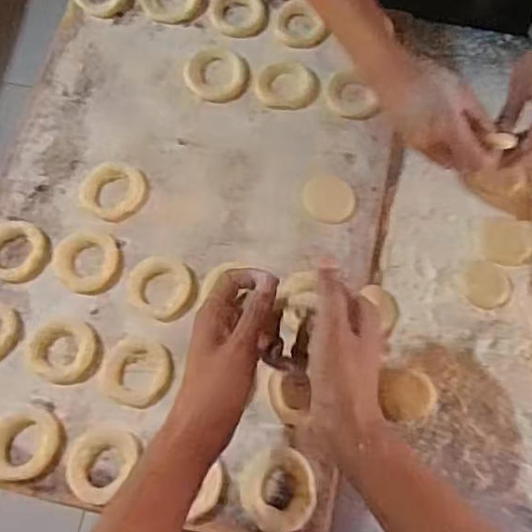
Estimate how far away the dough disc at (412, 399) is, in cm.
62.0
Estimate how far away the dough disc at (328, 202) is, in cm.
67.1
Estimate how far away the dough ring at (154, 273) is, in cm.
63.0
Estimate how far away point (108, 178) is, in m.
0.665
